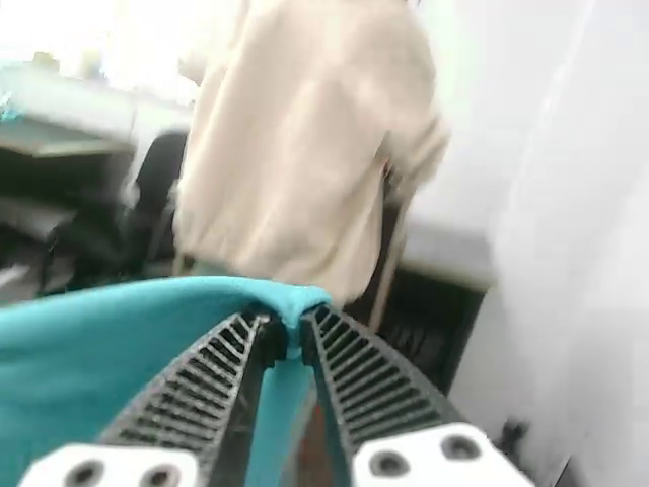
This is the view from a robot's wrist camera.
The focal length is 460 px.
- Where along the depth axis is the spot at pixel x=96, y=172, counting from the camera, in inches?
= 88.5
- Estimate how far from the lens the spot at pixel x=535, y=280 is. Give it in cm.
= 157.0
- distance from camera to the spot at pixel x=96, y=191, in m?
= 2.279
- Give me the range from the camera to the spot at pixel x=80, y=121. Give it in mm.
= 2355
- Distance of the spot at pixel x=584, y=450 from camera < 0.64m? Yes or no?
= No
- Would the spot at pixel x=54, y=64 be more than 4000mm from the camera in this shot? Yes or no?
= No
